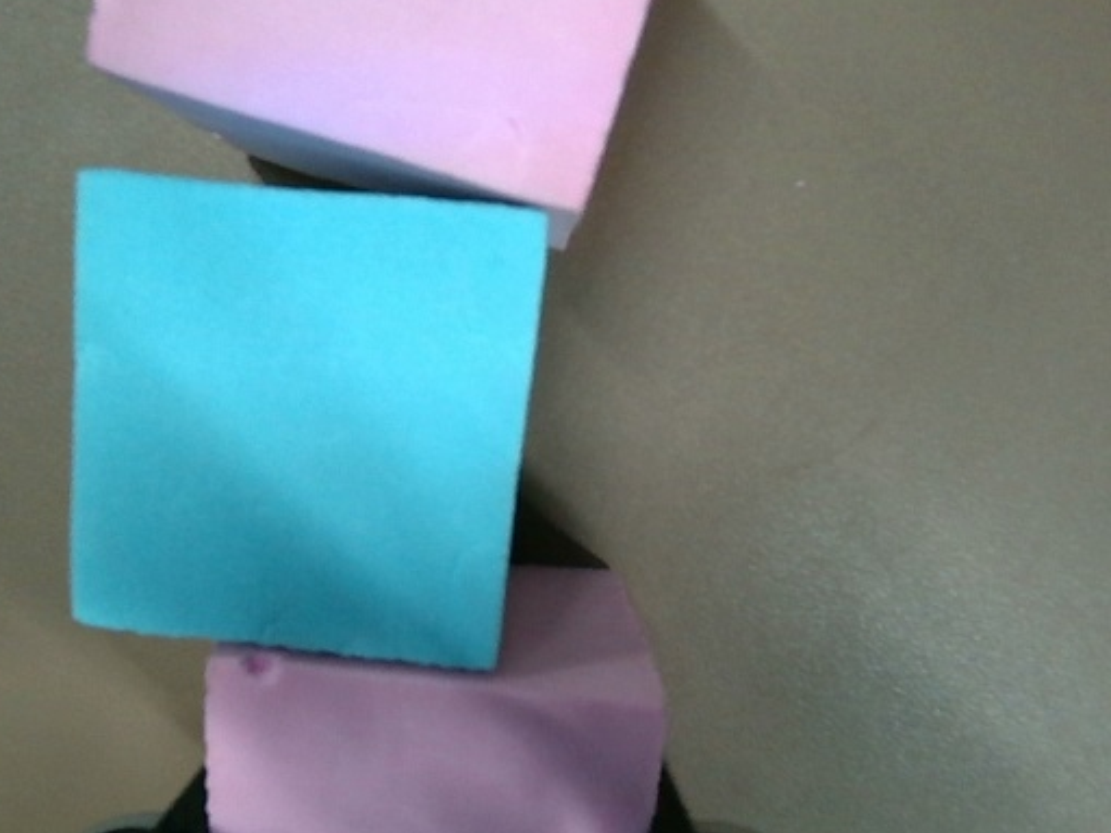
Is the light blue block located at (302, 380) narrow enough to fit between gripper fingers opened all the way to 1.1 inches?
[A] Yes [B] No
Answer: B
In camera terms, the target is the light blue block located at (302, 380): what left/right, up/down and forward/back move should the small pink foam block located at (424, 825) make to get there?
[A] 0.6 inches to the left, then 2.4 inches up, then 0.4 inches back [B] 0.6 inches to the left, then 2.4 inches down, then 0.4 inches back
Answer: A
